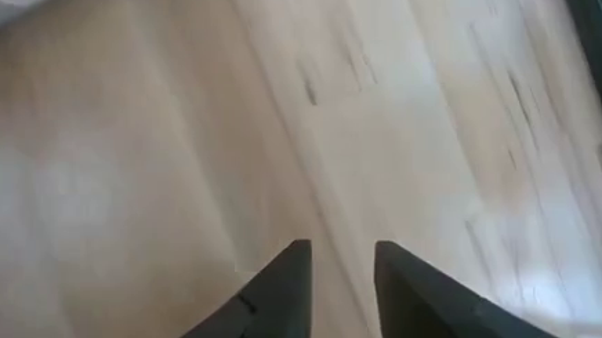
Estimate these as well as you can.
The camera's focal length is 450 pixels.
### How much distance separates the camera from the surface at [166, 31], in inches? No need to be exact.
roughly 5 inches

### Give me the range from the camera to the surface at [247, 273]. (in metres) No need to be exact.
roughly 0.12 metres

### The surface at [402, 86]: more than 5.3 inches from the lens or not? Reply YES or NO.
YES

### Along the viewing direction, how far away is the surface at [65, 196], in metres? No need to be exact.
roughly 0.10 metres

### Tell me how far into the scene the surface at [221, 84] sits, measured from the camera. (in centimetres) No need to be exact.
roughly 13 centimetres

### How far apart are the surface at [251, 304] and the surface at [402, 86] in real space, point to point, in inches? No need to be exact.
roughly 5 inches

